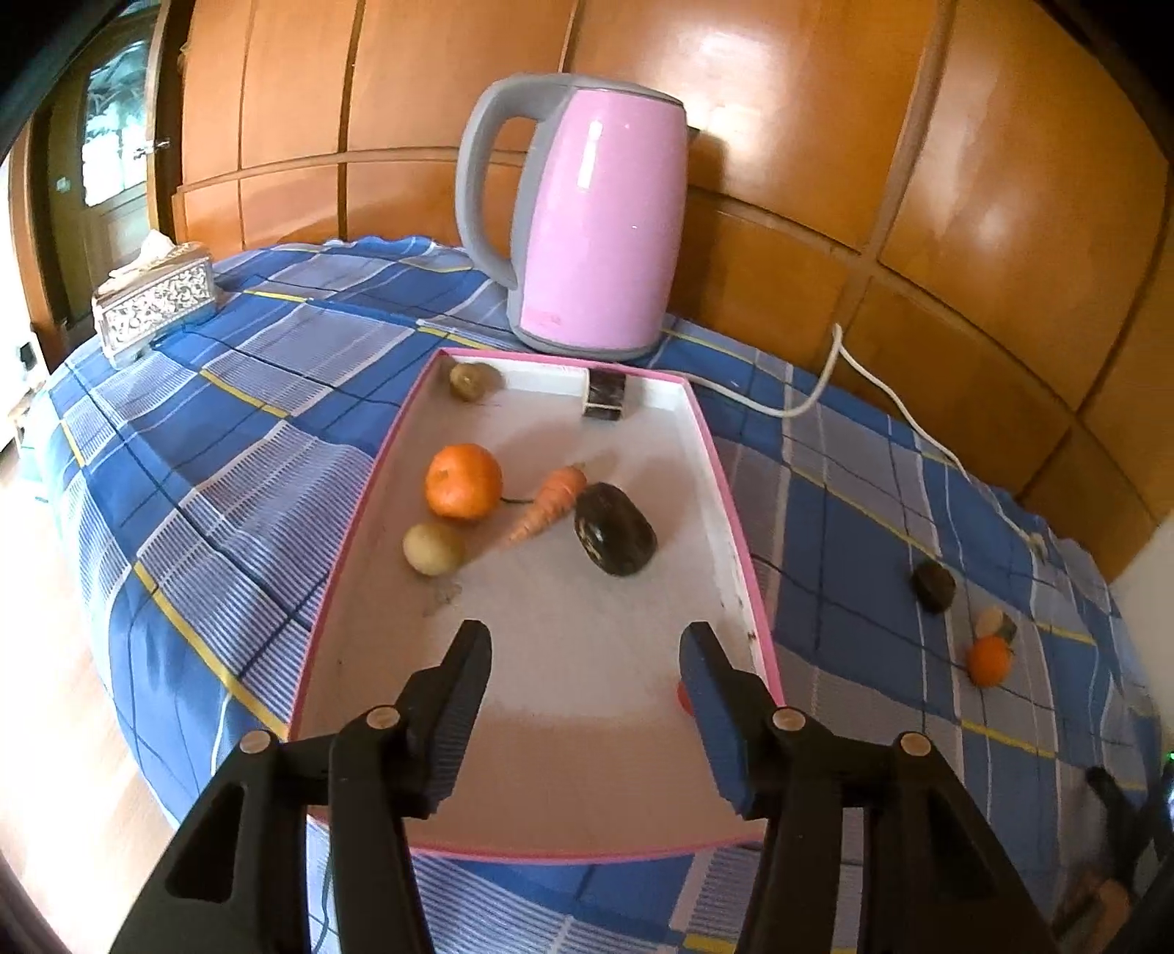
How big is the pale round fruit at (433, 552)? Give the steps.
Physical size ≈ 2.5 cm
Edge pixels: (429, 522), (437, 577)
Apparent size = √((437 - 429)² + (577 - 522)²) = 56 px
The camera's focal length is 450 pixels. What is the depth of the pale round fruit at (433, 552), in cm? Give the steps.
Distance from the camera = focal length × physical size / apparent size = 450 × 2.5 / 56 = 20.1 cm
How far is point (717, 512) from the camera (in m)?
0.247
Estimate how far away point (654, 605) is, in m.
0.218
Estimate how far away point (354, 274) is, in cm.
47.0
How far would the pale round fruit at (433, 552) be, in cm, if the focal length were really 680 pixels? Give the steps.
Distance from the camera = focal length × physical size / apparent size = 680 × 2.5 / 56 = 30.4 cm
